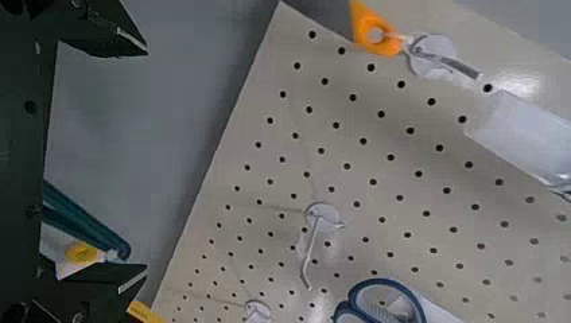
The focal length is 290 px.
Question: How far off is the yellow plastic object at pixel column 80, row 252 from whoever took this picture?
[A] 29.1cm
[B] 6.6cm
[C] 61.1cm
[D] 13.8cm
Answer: [A]

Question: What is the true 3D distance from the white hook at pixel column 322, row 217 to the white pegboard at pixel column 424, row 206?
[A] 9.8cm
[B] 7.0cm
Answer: [A]

